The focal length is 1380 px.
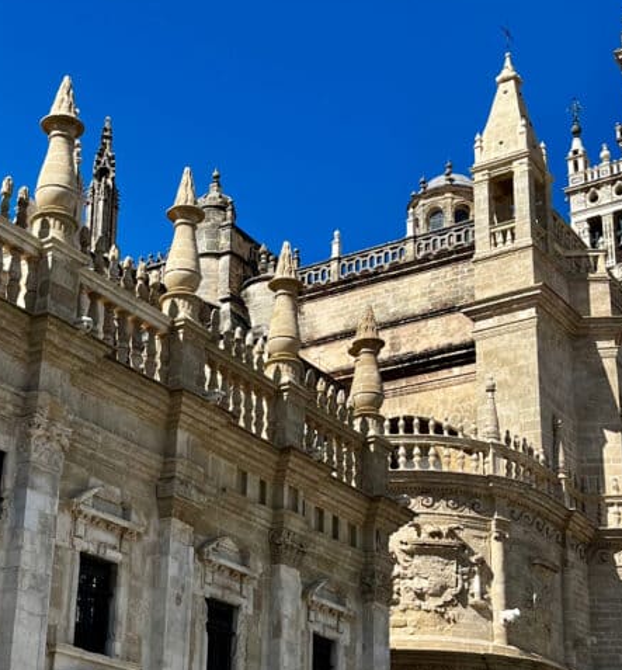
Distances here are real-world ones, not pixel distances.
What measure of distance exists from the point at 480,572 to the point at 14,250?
18586 millimetres

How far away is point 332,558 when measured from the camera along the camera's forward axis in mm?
22970

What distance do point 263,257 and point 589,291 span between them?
1153cm

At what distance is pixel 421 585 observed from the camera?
32.5m

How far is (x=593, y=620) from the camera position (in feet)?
122

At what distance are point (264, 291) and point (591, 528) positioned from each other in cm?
1288

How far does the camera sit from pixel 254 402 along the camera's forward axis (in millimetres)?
21935

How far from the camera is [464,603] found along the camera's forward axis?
32.7 m

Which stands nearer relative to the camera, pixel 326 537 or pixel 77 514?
pixel 77 514

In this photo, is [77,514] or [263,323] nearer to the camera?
[77,514]

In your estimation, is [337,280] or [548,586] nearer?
[548,586]

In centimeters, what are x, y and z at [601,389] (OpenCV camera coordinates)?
(826, 155, 4003)

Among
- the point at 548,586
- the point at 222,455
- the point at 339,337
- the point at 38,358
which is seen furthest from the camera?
the point at 339,337

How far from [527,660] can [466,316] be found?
10.9 meters

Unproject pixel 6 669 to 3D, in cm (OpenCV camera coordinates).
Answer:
(-350, 384, 1577)

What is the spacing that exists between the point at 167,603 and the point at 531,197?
23258mm

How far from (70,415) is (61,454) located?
24.7 inches

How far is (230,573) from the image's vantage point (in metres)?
20.3

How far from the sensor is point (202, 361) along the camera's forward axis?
20.4 meters

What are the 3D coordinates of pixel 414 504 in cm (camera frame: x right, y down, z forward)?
(244, 401, 3302)

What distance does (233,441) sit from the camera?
67.9ft

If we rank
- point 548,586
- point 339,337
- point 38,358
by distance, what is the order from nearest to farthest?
1. point 38,358
2. point 548,586
3. point 339,337

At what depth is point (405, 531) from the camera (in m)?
32.6
